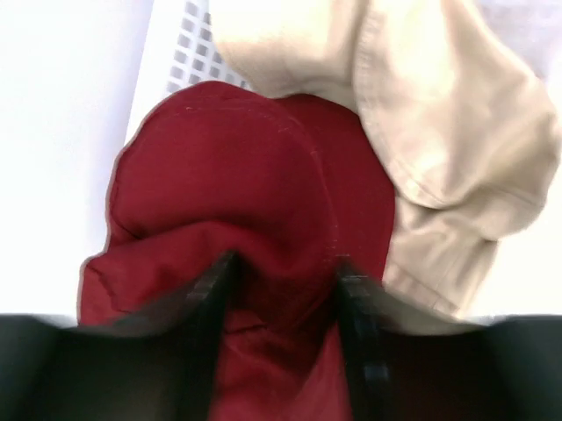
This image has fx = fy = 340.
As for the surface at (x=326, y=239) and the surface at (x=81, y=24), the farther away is the surface at (x=81, y=24).
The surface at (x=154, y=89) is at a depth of 22.2 centimeters.
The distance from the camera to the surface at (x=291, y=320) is 11.5 centimeters.
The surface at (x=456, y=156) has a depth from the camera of 18.6 centimeters.
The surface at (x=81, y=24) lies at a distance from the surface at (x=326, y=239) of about 23.8 centimeters.
